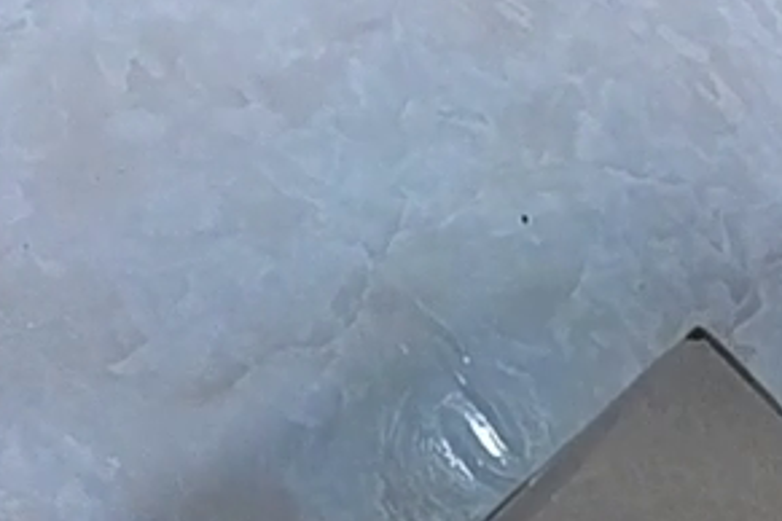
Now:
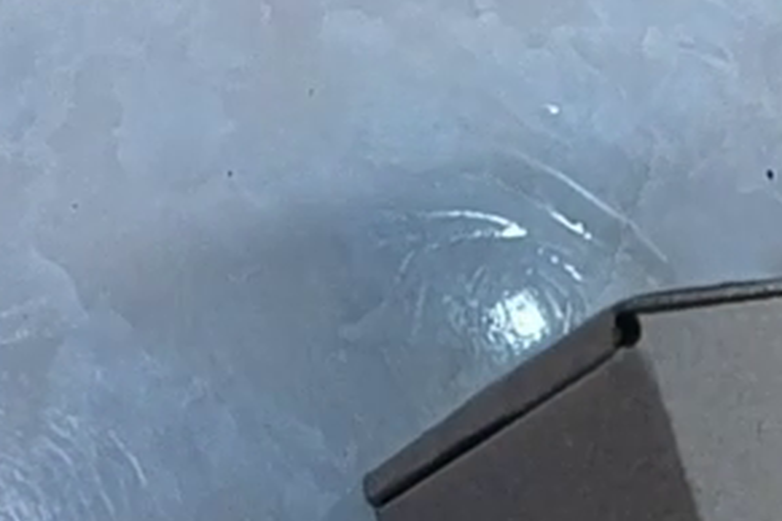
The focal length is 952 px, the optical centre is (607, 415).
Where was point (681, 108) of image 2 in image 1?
[435, 168]
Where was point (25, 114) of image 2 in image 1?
out of view
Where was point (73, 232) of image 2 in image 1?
out of view
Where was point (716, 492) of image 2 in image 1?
moved
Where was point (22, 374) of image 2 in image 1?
out of view
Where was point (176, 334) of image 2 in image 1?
out of view
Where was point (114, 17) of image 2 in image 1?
out of view
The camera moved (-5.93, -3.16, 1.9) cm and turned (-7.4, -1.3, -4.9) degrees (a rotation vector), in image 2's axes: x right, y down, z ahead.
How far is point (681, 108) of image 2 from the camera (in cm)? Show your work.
Same point in image 1: (435, 168)
Lens distortion: too large to triangulate
Estimated depth ≈ 25.4 cm
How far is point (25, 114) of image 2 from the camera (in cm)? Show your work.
Same point in image 1: out of view, so can't triangulate
Estimated depth ≈ 16.5 cm
